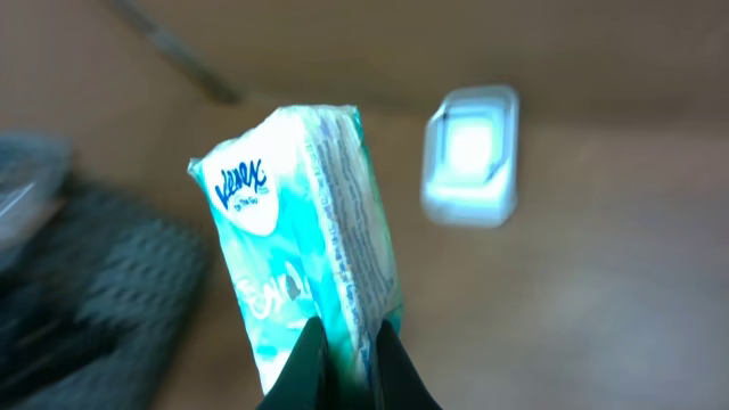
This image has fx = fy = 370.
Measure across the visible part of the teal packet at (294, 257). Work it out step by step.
Physical span: about 4.5 cm
Edges: (231, 274), (388, 234)
Apparent span = sqrt((388 - 231)^2 + (274 - 234)^2) = 162 px
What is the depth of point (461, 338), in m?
0.404
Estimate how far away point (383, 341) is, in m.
0.079
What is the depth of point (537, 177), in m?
0.435
